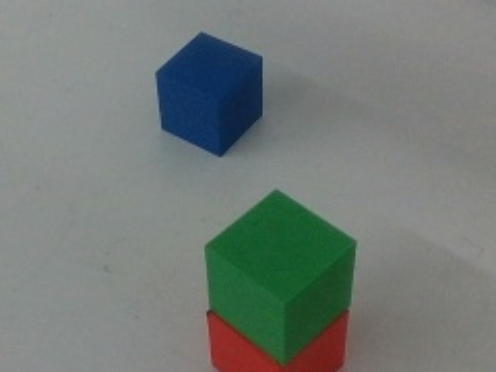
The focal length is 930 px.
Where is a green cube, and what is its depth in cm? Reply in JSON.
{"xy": [277, 257], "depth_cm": 42.7}
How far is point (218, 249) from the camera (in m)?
0.433
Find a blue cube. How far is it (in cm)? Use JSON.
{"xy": [209, 77], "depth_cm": 58.0}
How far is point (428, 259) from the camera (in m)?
0.542
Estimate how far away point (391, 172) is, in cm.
58.8
